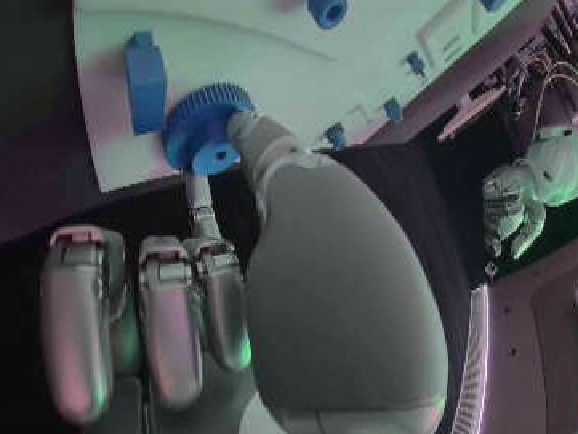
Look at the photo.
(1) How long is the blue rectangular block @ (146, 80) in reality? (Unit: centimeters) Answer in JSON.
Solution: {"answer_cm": 3.1}
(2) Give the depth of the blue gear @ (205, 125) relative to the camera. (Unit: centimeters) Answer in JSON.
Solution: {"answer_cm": 11.3}
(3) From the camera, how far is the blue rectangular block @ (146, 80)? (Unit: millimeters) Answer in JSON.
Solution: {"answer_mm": 57}
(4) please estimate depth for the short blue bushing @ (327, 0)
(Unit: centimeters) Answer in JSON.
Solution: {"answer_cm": 5.7}
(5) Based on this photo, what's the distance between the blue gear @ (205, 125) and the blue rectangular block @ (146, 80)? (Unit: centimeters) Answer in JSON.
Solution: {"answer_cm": 5.6}
